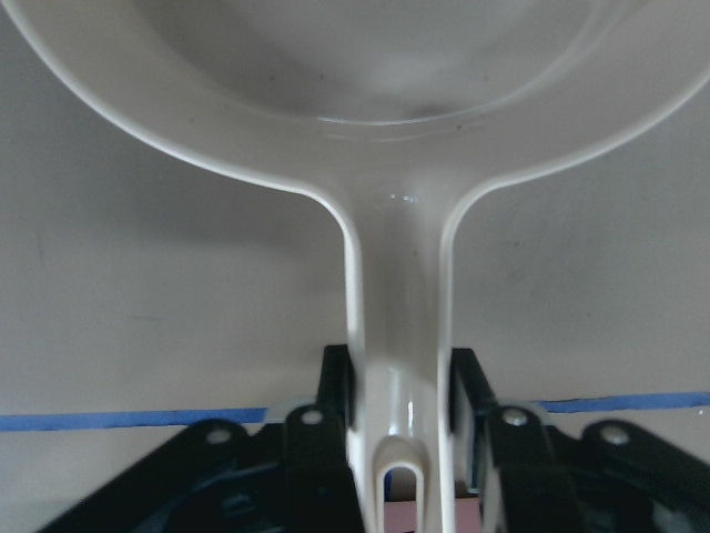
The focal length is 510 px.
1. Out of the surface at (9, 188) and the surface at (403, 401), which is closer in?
The surface at (403, 401)
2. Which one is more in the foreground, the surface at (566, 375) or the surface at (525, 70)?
The surface at (525, 70)
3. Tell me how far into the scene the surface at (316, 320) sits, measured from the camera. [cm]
23.2cm
